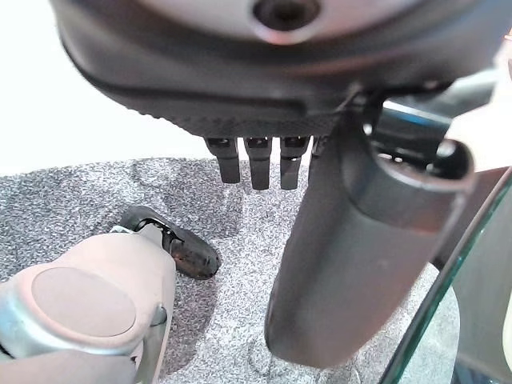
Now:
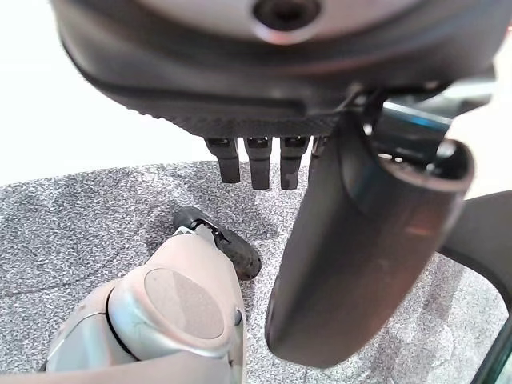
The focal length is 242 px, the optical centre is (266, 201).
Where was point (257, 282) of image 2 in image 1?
[216, 280]
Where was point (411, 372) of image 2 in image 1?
[374, 361]
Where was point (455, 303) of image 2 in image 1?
[414, 291]
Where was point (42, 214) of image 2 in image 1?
out of view
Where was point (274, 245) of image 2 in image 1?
[233, 242]
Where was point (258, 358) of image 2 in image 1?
[218, 359]
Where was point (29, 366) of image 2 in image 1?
out of view
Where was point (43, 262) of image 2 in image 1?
out of view
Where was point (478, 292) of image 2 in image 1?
hidden
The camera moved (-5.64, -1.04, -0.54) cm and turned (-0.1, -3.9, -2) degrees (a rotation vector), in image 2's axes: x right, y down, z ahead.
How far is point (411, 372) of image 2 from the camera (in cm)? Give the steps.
In image 1: (374, 361)
Lens distortion: small
Corrected for the turn = (374, 361) rotated by (0.1, 3.9, 2) degrees = (388, 370)
Parallax in x = 388 - 411 = -23 px
Pixels from centre = 388 - 266 = 122 px
Depth = (focal length * move right - pixels from centre * move ahead) / parallax = (242 * (-5.64) - 122 * (-0.54)) / (-23) = (-1364.88 - (-65.88)) / (-23) = -1299 / (-23) = 56.5 cm
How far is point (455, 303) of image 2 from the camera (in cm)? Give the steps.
In image 1: (414, 291)
Lens distortion: small
Corrected for the turn = (414, 291) rotated by (0.1, 3.9, 2) degrees = (434, 300)
Parallax in x = 434 - 455 = -21 px
Pixels from centre = 434 - 266 = 168 px
Depth = (focal length * move right - pixels from centre * move ahead) / parallax = (242 * (-5.64) - 168 * (-0.54)) / (-21) = (-1364.88 - (-90.72)) / (-21) = -1274.16 / (-21) = 60.7 cm
